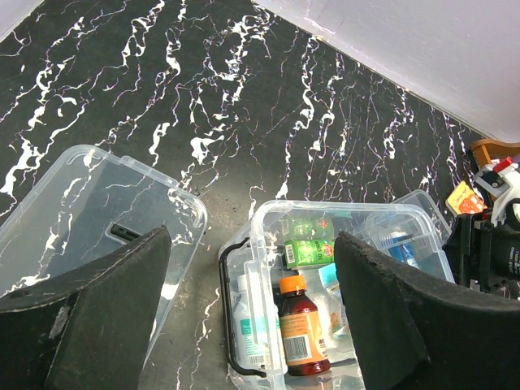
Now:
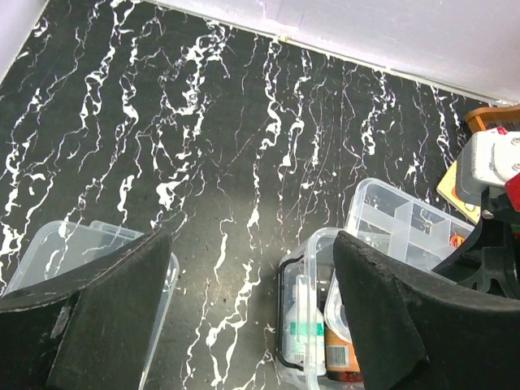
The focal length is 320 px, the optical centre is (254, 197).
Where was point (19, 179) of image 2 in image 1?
[49, 97]
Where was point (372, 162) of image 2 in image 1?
[392, 166]
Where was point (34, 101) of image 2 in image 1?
[76, 27]
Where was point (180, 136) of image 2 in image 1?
[219, 98]
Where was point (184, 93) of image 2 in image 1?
[227, 61]
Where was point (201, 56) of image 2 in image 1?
[245, 32]
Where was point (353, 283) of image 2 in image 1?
on the gripper
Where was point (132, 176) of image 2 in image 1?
[168, 124]
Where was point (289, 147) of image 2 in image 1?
[320, 134]
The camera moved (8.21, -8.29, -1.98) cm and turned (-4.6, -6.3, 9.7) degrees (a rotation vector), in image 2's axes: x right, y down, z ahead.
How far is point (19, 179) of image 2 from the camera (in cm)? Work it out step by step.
In image 1: (49, 97)
Lens distortion: small
With the camera's turn undone = (49, 97) rotated by (4.6, 6.3, -9.7) degrees = (76, 108)
Parallax in y = 108 - 179 = -71 px
Pixels from centre = 108 - 197 = -89 px
Depth = (focal length * move down - pixels from centre * move ahead) / parallax = (320 * (-8.29) - (-89) * (-1.98)) / (-71) = (-2652.8 - 176.22) / (-71) = -2829.02 / (-71) = 39.8 cm
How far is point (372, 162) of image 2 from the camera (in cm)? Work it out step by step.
In image 1: (392, 166)
Lens distortion: small
With the camera's turn undone = (392, 166) rotated by (4.6, 6.3, -9.7) degrees = (428, 110)
Parallax in x = 428 - 372 = 56 px
Pixels from centre = 428 - 254 = 174 px
Depth = (focal length * move right - pixels from centre * move ahead) / parallax = (320 * 8.21 - 174 * (-1.98)) / 56 = (2627.2 - (-344.52)) / 56 = 2971.72 / 56 = 53.1 cm
